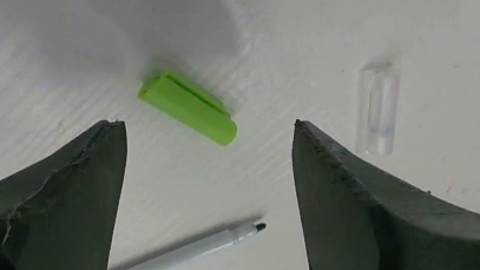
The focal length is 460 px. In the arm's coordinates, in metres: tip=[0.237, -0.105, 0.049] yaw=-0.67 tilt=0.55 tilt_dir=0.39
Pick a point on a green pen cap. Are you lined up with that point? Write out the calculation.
Green pen cap: at (171, 93)
Where the gripper would land: (186, 95)
Gap right in the image ~ -0.006 m
Gap up in the image ~ 0.001 m
Image right, in the arm's axes = (cos(yaw), sin(yaw)) = (cos(-0.67), sin(-0.67)) = (0.784, -0.621)
Image up, in the arm's axes = (-sin(yaw), cos(yaw)) = (0.621, 0.784)
Move = gap right * image right + gap up * image up = -0.006 * (0.784, -0.621) + 0.001 * (0.621, 0.784) = (-0.004, 0.005) m
New position = tip + move = (0.237, -0.105) + (-0.004, 0.005) = (0.233, -0.100) m
Length of the move = sqrt((-0.004)**2 + 0.005**2) = 0.006 m
Lined up (within 0.02 m)? 0.006 < 0.02, so yes
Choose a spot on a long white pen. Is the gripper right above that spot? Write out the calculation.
Long white pen: at (173, 259)
Where the gripper would land: (186, 95)
Gap right in the image ~ -0.008 m
Gap up in the image ~ -0.084 m
Image right, in the arm's axes = (cos(yaw), sin(yaw)) = (cos(-0.67), sin(-0.67)) = (0.784, -0.621)
Image up, in the arm's axes = (-sin(yaw), cos(yaw)) = (0.621, 0.784)
Move = gap right * image right + gap up * image up = -0.008 * (0.784, -0.621) + (-0.084) * (0.621, 0.784) = (-0.058, -0.061) m
New position = tip + move = (0.237, -0.105) + (-0.058, -0.061) = (0.179, -0.166) m
Length of the move = sqrt((-0.058)**2 + (-0.061)**2) = 0.084 m
Lined up (within 0.02 m)? 0.084 >= 0.02, so no
